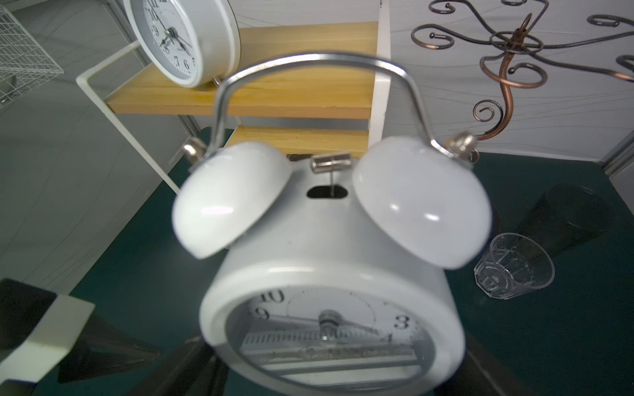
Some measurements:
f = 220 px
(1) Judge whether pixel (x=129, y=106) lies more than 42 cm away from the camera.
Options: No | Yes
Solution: No
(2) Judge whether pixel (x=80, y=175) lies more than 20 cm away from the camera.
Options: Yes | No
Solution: Yes
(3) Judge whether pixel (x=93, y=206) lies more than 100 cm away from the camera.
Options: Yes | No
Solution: No
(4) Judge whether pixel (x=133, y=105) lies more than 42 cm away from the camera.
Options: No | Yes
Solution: No
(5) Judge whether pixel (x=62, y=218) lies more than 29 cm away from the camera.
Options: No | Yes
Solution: Yes
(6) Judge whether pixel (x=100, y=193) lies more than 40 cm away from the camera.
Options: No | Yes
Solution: Yes
